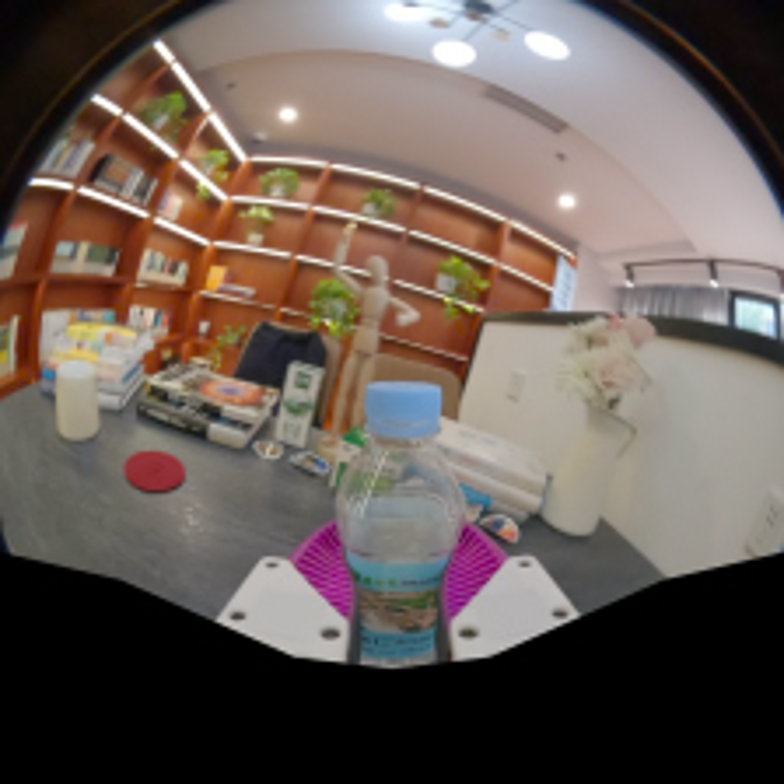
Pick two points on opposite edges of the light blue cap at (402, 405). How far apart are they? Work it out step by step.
Physical span: about 1.7 cm
Opposite edges: (402, 383), (402, 435)
Apparent span = 435 - 383 = 52 px
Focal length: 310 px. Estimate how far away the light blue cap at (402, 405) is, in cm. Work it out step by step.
Depth = focal length * physical span / apparent span = 310 * 1.7 / 52 = 10.1 cm
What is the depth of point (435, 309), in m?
2.509
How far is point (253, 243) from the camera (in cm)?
206.3
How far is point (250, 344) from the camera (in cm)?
104.2
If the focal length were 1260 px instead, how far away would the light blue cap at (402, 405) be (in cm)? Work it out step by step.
Depth = focal length * physical span / apparent span = 1260 * 1.7 / 52 = 41.2 cm
